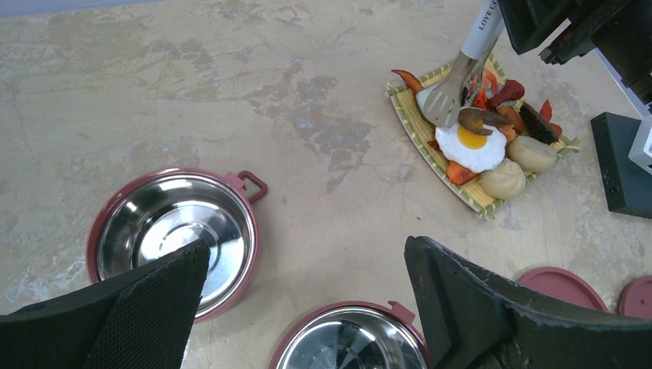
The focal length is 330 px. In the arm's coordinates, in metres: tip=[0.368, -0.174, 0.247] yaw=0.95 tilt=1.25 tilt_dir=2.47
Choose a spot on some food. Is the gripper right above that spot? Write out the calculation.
Food: pixel (503, 180)
Going straight down, the gripper lands at: (285, 293)
Error right in the picture ≈ 0.261 m
Error up in the picture ≈ 0.135 m
Picture right, in the arm's axes = (cos(yaw), sin(yaw)) = (cos(0.95), sin(0.95)) = (0.582, 0.813)
Picture up, in the arm's axes = (-sin(yaw), cos(yaw)) = (-0.813, 0.582)
Move = error right * picture right + error up * picture up = 0.261 * (0.582, 0.813) + 0.135 * (-0.813, 0.582) = (0.042, 0.291) m
Goal = tip + move = (0.368, -0.174) + (0.042, 0.291) = (0.410, 0.117) m
Distance to move = sqrt(0.042^2 + 0.291^2) = 0.294 m
Lined up (within 0.02 m)? 0.294 >= 0.02, so no
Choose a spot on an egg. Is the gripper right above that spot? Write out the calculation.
Egg: pixel (469, 149)
Going straight down, the gripper lands at: (285, 293)
Error right in the picture ≈ 0.216 m
Error up in the picture ≈ 0.171 m
Picture right, in the arm's axes = (cos(yaw), sin(yaw)) = (cos(0.95), sin(0.95)) = (0.582, 0.813)
Picture up, in the arm's axes = (-sin(yaw), cos(yaw)) = (-0.813, 0.582)
Move = error right * picture right + error up * picture up = 0.216 * (0.582, 0.813) + 0.171 * (-0.813, 0.582) = (-0.013, 0.275) m
Goal = tip + move = (0.368, -0.174) + (-0.013, 0.275) = (0.355, 0.101) m
Distance to move = sqrt((-0.013)^2 + 0.275^2) = 0.275 m
Lined up (within 0.02 m)? 0.275 >= 0.02, so no
